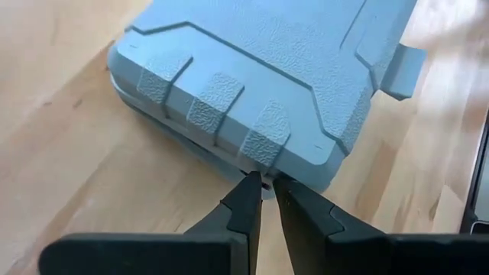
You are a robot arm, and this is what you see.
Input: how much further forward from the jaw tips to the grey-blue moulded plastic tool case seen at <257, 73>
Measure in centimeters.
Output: 2.2
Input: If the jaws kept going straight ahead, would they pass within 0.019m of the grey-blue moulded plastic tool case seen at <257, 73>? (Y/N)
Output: N
